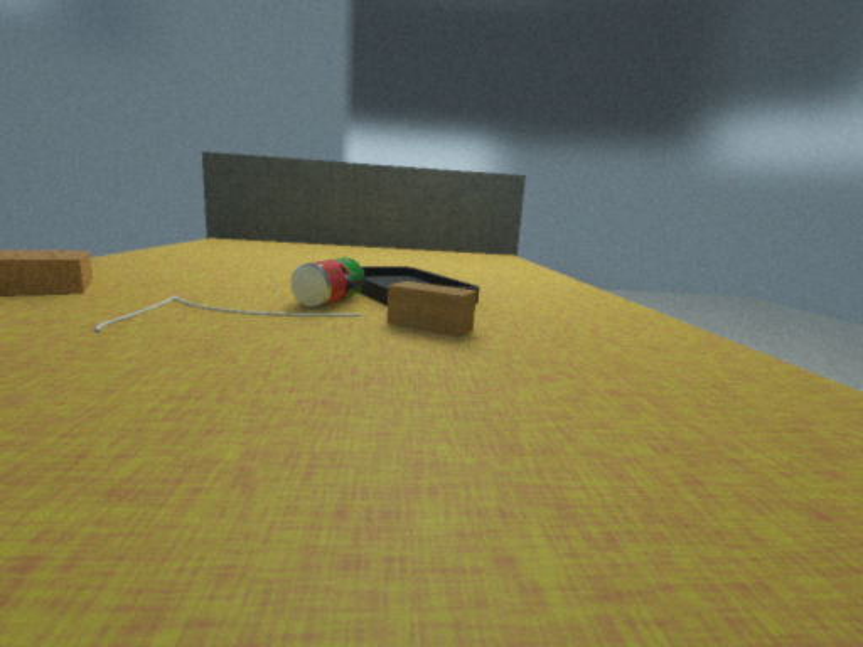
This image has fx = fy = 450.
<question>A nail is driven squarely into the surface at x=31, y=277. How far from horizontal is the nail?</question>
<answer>0 deg</answer>
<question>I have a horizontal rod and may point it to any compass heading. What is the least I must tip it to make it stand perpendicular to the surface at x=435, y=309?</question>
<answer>0 deg</answer>
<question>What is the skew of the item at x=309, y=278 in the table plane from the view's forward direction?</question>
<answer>16 deg</answer>
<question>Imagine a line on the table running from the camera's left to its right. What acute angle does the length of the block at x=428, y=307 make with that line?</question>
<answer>25 deg</answer>
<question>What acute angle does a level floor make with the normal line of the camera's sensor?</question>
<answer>14 deg</answer>
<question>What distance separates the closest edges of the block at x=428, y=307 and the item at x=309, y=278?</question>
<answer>10 cm</answer>
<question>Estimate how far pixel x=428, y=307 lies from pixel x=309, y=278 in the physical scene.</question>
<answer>19 cm</answer>
